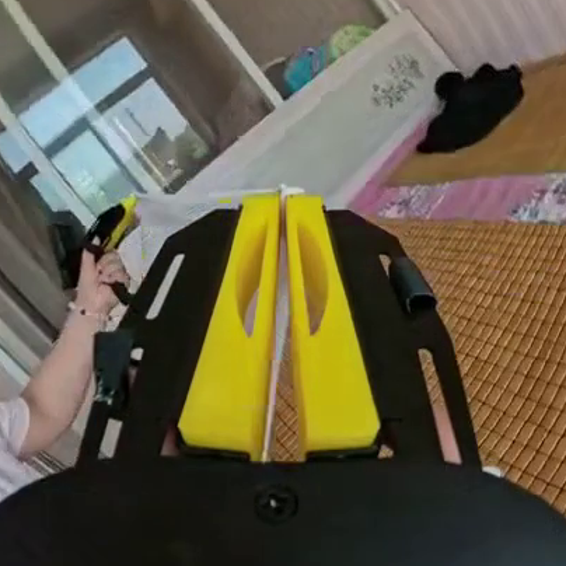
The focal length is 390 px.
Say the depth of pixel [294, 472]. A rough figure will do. approx. 5 cm
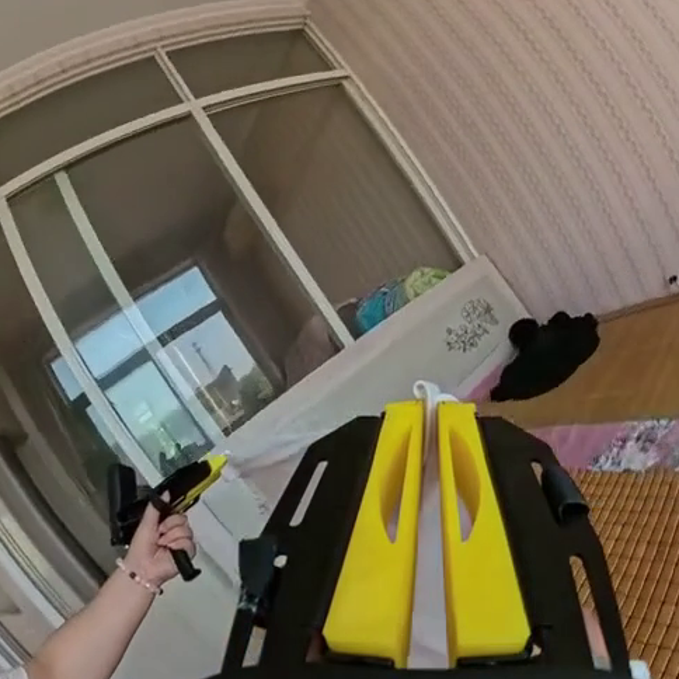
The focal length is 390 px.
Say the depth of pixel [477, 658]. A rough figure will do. approx. 5 cm
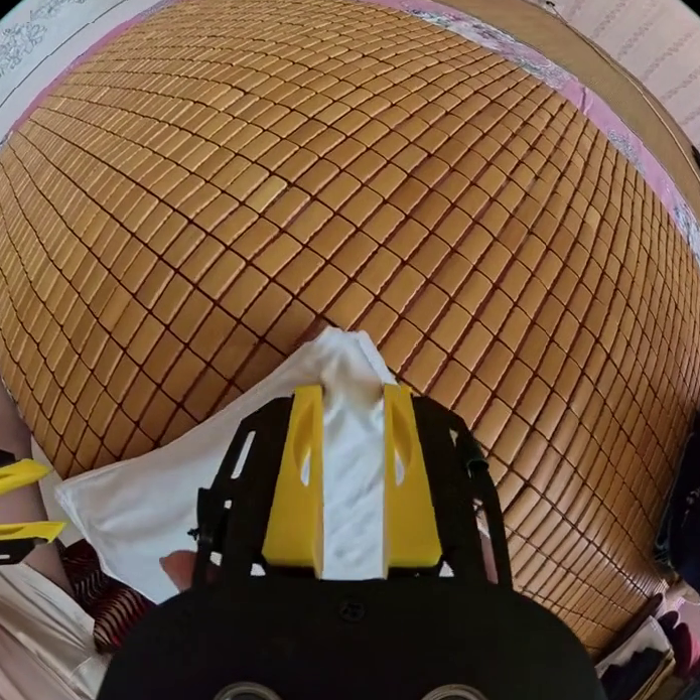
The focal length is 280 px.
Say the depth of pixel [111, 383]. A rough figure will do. approx. 16 cm
